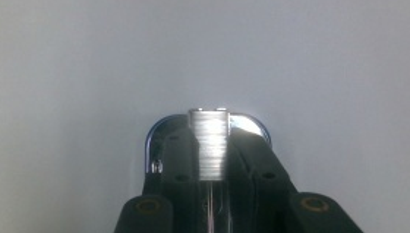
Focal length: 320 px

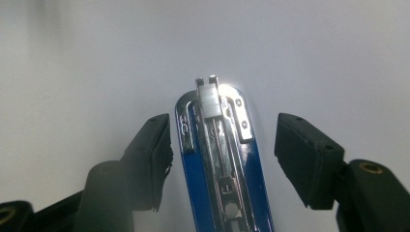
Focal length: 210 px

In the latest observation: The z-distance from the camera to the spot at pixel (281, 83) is 17.9 cm.
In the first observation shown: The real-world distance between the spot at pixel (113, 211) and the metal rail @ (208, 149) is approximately 7.3 cm.
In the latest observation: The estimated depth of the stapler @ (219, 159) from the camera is 13.4 cm.
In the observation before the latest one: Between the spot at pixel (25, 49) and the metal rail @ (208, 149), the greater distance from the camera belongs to the spot at pixel (25, 49).
